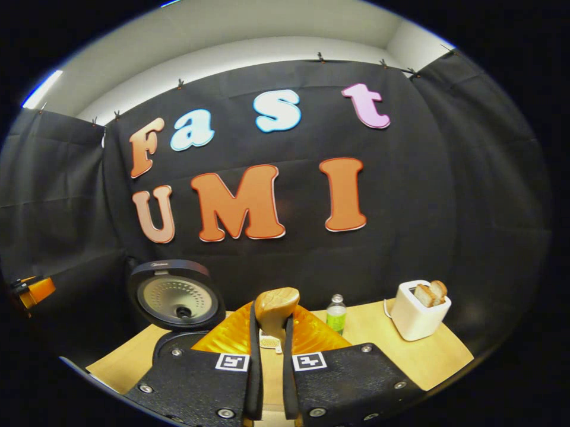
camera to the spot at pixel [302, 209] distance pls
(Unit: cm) 70.1 cm
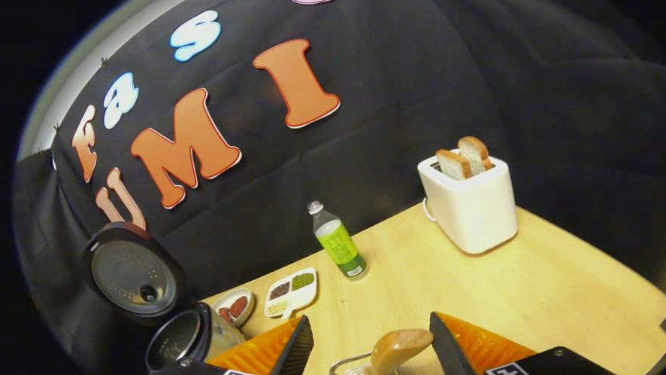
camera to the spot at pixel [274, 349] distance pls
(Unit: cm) 9.2 cm
